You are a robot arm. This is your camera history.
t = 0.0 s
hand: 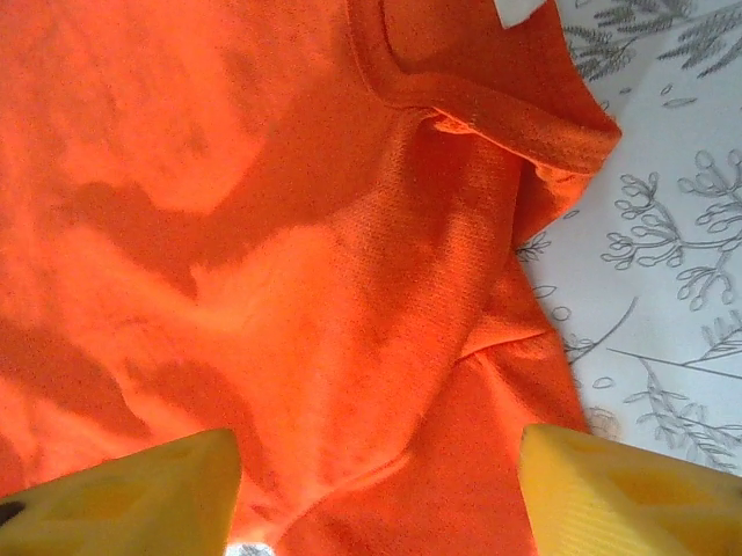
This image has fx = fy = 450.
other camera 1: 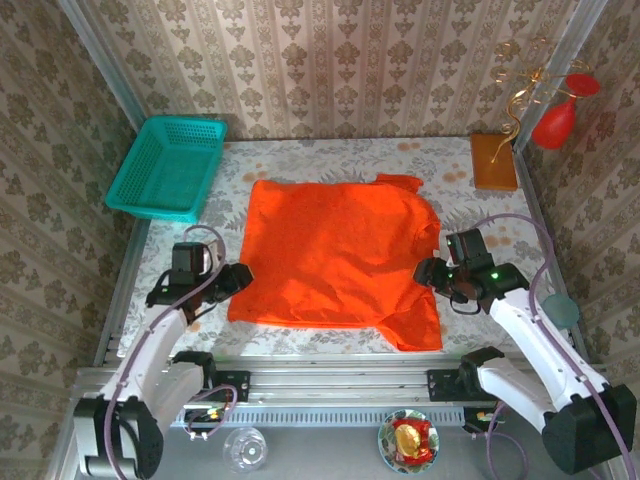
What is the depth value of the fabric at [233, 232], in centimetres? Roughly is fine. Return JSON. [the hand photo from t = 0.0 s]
{"value_cm": 22}
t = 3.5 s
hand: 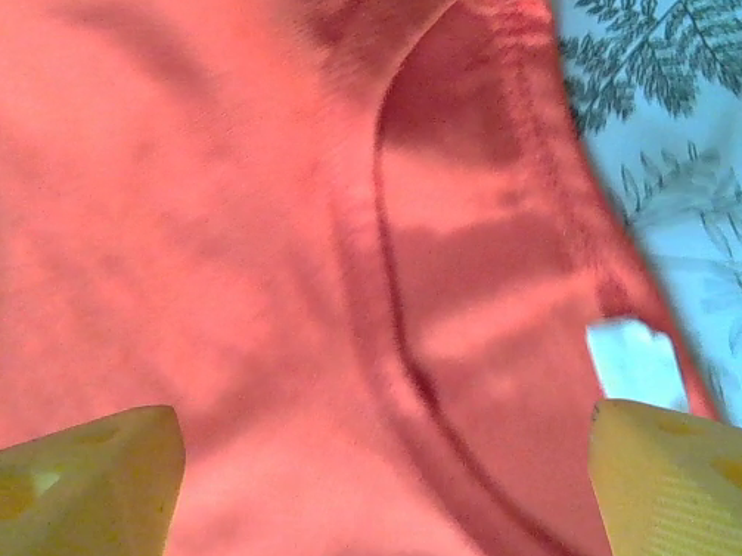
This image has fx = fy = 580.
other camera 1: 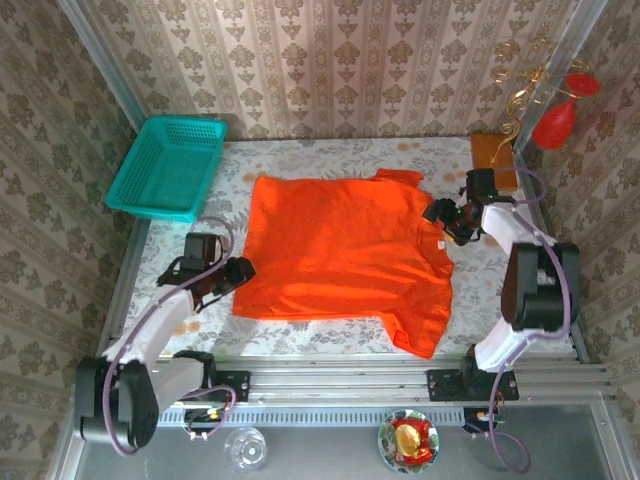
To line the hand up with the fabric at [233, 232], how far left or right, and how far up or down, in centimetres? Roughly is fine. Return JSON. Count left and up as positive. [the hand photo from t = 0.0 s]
{"left_cm": 7, "up_cm": 0}
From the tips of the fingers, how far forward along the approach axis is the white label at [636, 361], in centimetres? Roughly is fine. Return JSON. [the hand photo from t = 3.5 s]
{"value_cm": 3}
